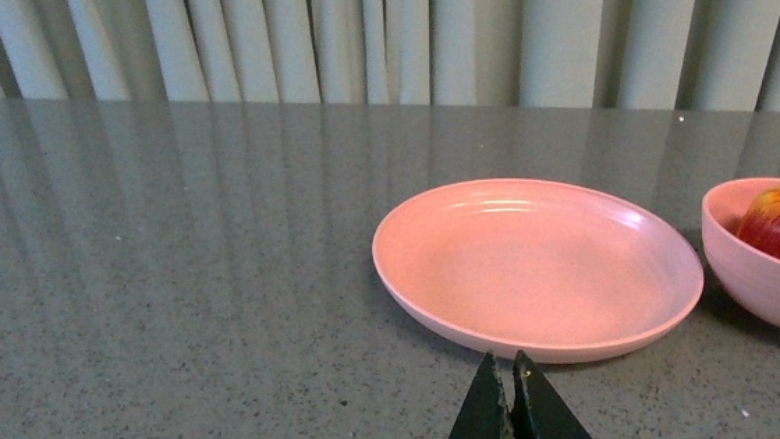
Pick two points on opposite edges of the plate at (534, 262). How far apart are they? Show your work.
Physical span ≈ 18.4 cm
Opposite edges: (372, 250), (701, 291)
Span in pixels = sqrt((701 - 372)^2 + (291 - 250)^2) = 332 px
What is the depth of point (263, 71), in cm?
69.1
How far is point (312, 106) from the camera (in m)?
0.701
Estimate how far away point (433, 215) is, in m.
0.394
